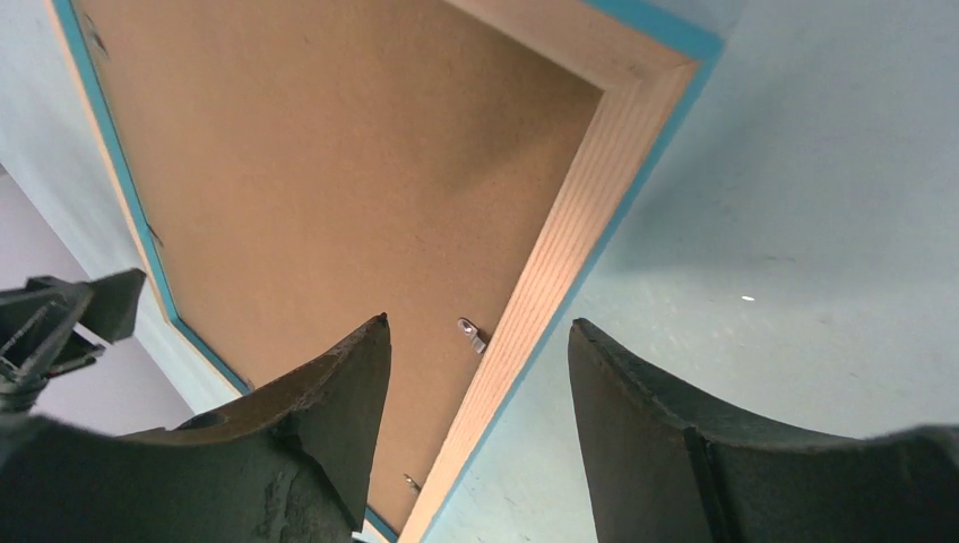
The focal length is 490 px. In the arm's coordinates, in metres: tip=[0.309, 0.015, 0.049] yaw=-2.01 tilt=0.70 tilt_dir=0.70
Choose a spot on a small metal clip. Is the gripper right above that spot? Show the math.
Small metal clip: pixel (471, 330)
Spot straight below the gripper: (531, 280)
Offset right in the image ≈ -0.027 m
Offset up in the image ≈ -0.038 m
Image right, in the arm's axes = (cos(yaw), sin(yaw)) = (cos(-2.01), sin(-2.01)) = (-0.425, -0.905)
Image up, in the arm's axes = (-sin(yaw), cos(yaw)) = (0.905, -0.425)
Move = offset right × image right + offset up × image up = -0.027 × (-0.425, -0.905) + (-0.038) × (0.905, -0.425) = (-0.023, 0.041) m
Goal = tip + move = (0.309, 0.015) + (-0.023, 0.041) = (0.286, 0.056) m
Length of the move = √((-0.023)² + 0.041²) = 0.047 m
Lined up (within 0.02 m)? 0.047 ≥ 0.02, so no
